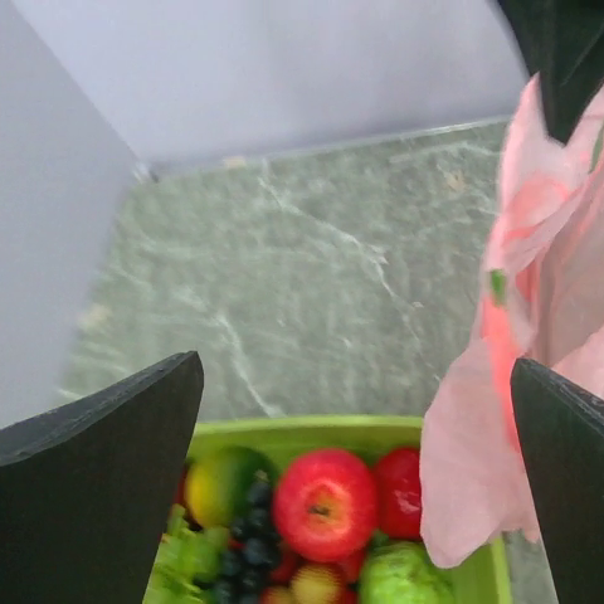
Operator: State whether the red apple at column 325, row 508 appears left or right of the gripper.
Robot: left
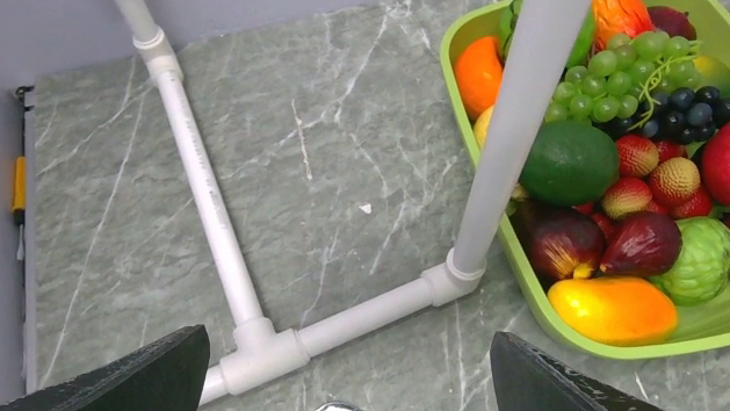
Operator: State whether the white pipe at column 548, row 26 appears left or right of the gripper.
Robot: right
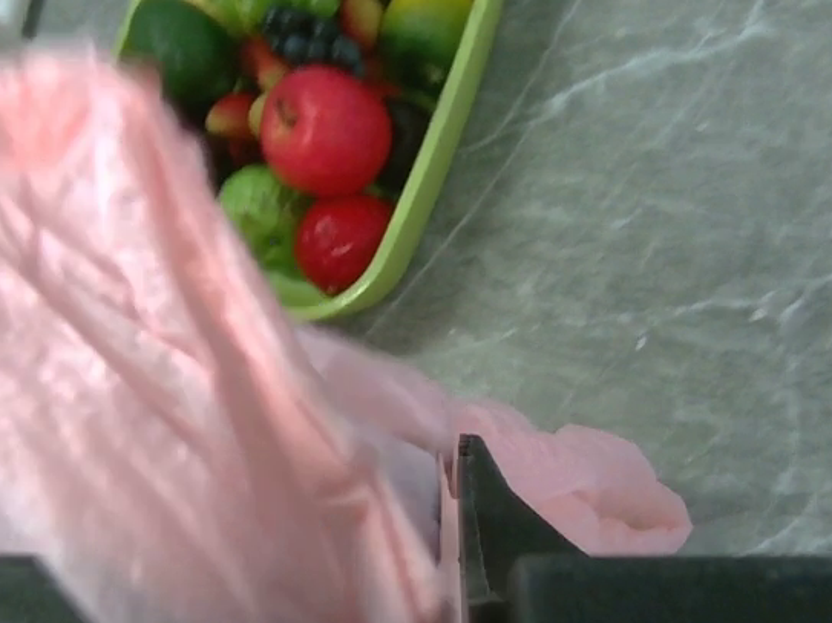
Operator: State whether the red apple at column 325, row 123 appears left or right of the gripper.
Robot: left
